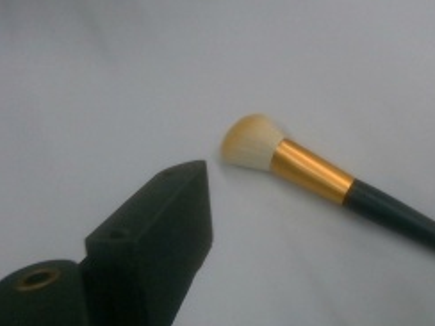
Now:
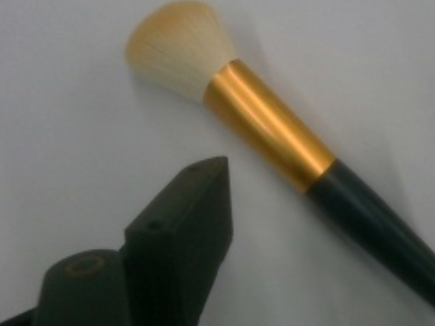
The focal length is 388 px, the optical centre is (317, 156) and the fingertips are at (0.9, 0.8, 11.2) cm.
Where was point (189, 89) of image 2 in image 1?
[263, 160]
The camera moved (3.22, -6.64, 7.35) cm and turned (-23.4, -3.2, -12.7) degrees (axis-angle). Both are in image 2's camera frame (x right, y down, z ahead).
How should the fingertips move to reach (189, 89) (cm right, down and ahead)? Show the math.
In image 1: (263, 160)
Lens distortion: small
Corrected for the turn = (263, 160) rotated by (23.4, 3.2, 12.7) degrees = (300, -16)
Parallax in x = 300 - 189 = 111 px
Pixels from centre = 300 - 317 = -17 px
Depth = (focal length * move right - pixels from centre * move ahead) / parallax = (388 * 3.22 - (-17) * 7.35) / 111 = (1249.36 - (-124.95)) / 111 = 1374.31 / 111 = 12.4 cm
Right of the camera = (x - centre x) * depth / focal length = (189 - 317) * 12.4 / 388 = -4.1 cm
Down from the camera = (y - centre y) * depth / focal length = (89 - 156) * 12.4 / 388 = -2.1 cm
From the fingertips = (right, down, depth) - fingertips = (-4.1, -2.1, 12.4) - (0.9, 0.8, 11.2) = (-5.0, -2.9, 1.2) cm
Between the fingers? no
